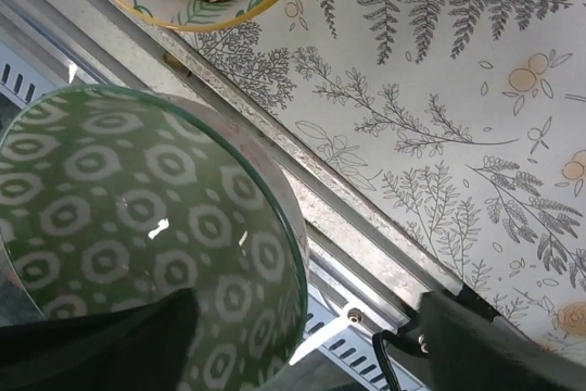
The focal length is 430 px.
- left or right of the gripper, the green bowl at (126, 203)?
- left
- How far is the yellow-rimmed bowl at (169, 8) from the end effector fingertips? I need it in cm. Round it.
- 12 cm
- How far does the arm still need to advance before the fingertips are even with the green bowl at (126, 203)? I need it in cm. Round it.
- 3 cm
